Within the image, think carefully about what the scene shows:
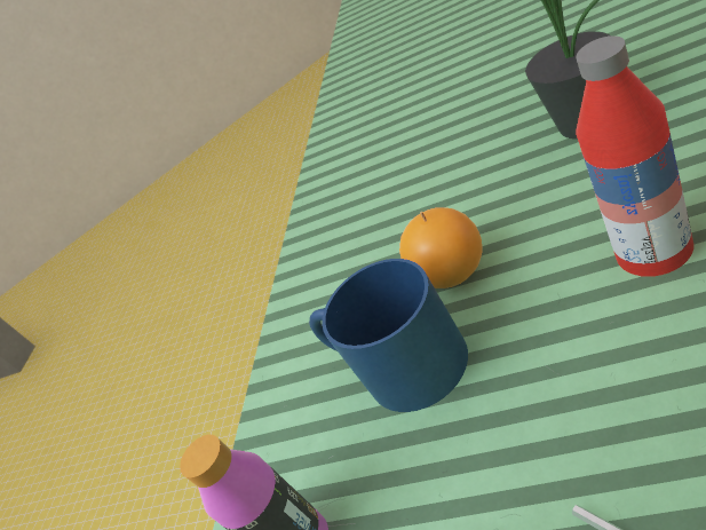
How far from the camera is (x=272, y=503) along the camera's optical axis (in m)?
0.424

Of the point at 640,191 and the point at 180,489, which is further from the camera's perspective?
the point at 180,489

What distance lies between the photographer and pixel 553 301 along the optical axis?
52.5 centimetres

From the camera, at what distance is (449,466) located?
46.3cm

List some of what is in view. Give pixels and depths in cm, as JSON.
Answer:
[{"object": "mug", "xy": [409, 353], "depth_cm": 47.3}, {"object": "bottle", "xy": [255, 504], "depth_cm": 41.3}]

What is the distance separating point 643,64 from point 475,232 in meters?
0.313

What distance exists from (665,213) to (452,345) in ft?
0.597

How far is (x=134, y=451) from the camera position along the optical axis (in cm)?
186.5

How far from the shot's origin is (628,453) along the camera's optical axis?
40.8 centimetres

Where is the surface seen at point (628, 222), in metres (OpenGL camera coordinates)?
(0.201, 0.031, -0.465)

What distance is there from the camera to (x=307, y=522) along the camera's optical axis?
17.75 inches

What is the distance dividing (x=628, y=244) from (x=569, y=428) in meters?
0.147

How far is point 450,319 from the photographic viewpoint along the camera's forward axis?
1.671 ft

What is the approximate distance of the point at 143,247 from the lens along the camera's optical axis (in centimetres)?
281.7

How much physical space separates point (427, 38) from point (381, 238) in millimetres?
474

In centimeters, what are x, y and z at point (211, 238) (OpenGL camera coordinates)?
(-56.4, 10.4, -257.7)
